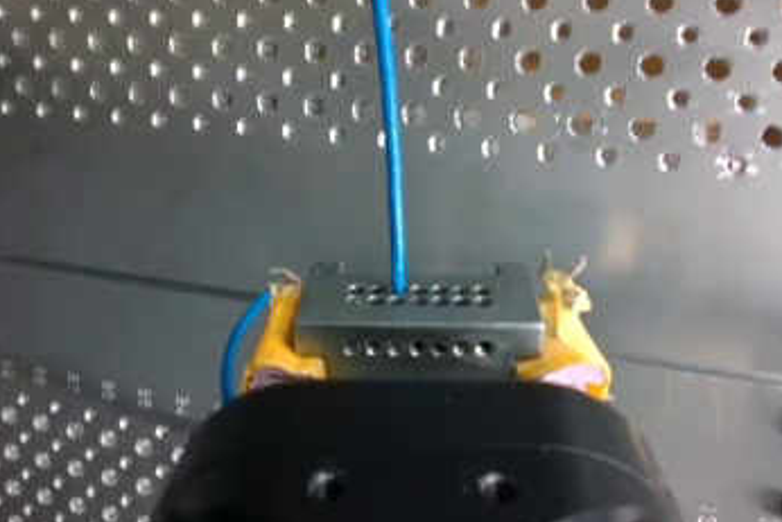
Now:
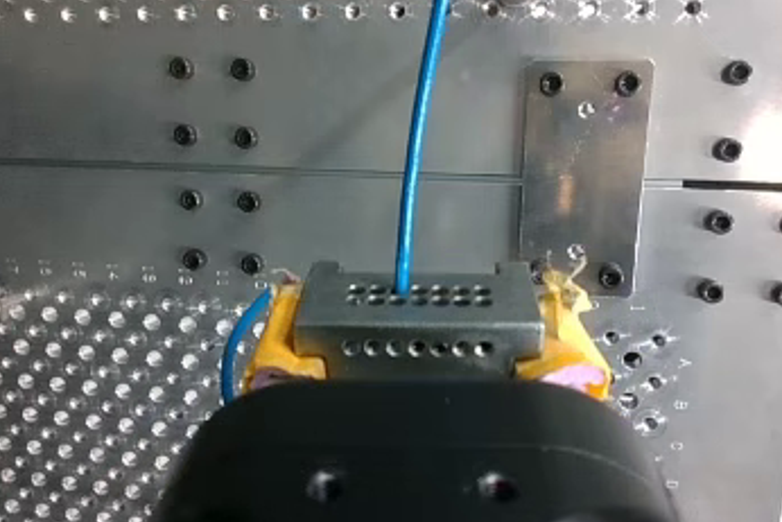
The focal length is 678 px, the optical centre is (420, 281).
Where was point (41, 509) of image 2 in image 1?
out of view
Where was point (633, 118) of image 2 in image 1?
out of view
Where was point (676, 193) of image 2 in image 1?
out of view
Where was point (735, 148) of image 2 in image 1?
out of view
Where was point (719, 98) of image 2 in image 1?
out of view
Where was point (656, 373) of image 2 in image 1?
out of view
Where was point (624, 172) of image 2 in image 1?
out of view
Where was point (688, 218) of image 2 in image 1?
out of view
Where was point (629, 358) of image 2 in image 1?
out of view
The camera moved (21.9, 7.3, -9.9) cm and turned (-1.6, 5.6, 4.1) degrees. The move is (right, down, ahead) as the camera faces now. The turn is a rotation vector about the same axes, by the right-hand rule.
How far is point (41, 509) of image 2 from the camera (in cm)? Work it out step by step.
Same point in image 1: out of view, so can't triangulate
Estimated depth: about 41.8 cm
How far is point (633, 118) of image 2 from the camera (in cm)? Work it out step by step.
Same point in image 1: out of view, so can't triangulate
Estimated depth: about 30.0 cm
